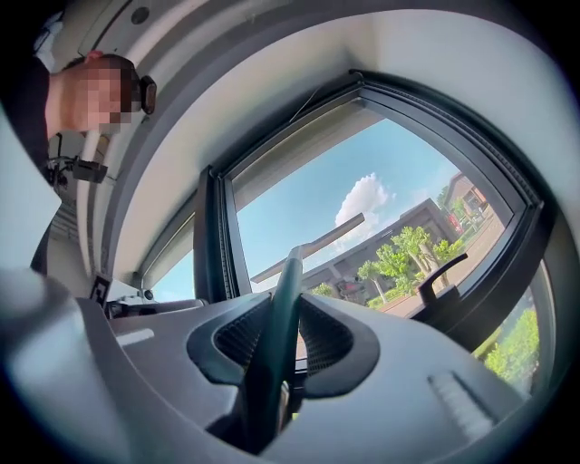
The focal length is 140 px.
(1) Tell me how far into the scene the spot at (323, 198) sits, measured from the camera. Answer in m. No need to be exact.
Solution: The depth of the spot at (323, 198) is 0.46 metres.
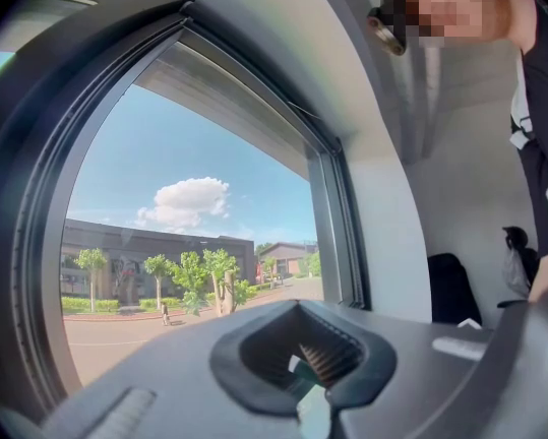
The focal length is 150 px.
(2) Tell me how far into the scene the spot at (362, 122) sits, measured from the camera. Answer in m. No need to be exact.
Solution: The depth of the spot at (362, 122) is 0.62 metres.
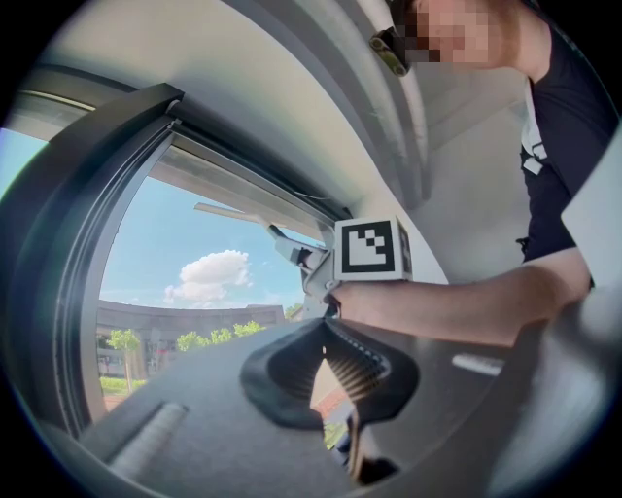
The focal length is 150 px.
(3) Tell me how far into the scene the spot at (349, 207) sits, measured from the camera. Answer in m. No need to be exact.
Solution: The depth of the spot at (349, 207) is 0.82 metres.
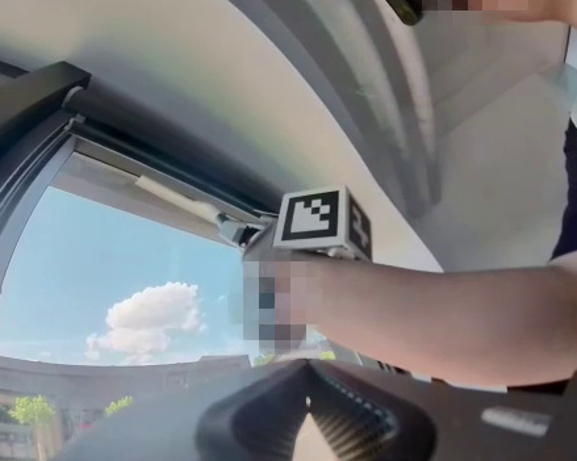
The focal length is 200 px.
(4) Tell me how far into the scene the spot at (327, 159) sits, measured from the camera. Answer in m. No need to be exact.
Solution: The depth of the spot at (327, 159) is 0.58 metres.
